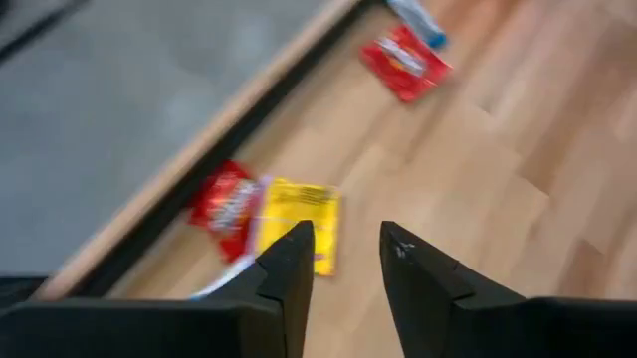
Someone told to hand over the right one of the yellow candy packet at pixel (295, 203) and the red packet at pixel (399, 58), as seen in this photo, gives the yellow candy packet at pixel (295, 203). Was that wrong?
yes
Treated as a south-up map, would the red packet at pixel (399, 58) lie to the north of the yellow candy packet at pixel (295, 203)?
no
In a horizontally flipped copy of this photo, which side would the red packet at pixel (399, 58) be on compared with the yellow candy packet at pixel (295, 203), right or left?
left
